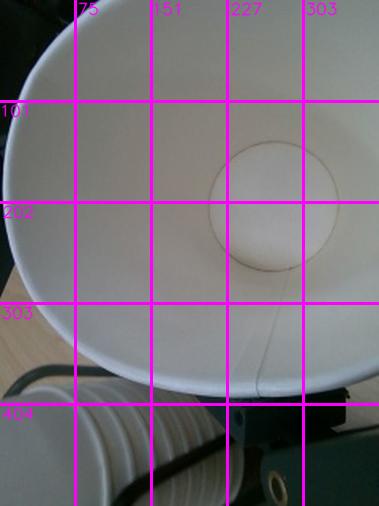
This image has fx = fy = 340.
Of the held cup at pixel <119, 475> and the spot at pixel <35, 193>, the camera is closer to the spot at pixel <35, 193>.
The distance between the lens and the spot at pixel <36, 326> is 407 millimeters.
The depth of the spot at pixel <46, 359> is 381 millimeters.
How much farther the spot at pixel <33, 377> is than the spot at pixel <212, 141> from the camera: 49 millimeters.
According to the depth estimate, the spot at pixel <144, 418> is 171 millimeters from the camera.
